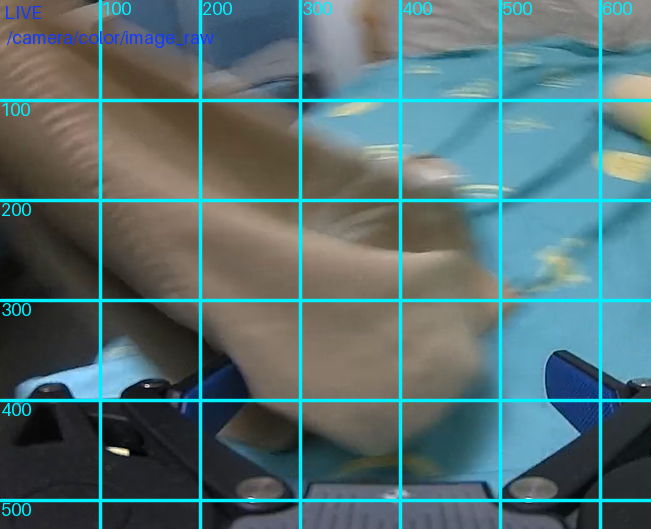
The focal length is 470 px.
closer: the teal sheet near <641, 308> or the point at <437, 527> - the point at <437, 527>
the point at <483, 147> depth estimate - 20.3 inches
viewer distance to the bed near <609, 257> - 12.1 inches
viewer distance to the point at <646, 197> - 14.2 inches
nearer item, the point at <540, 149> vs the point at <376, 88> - the point at <540, 149>
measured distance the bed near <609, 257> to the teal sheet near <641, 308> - 2.3 inches
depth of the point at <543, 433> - 8.4 inches
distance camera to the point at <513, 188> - 16.6 inches
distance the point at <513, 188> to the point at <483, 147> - 4.6 inches
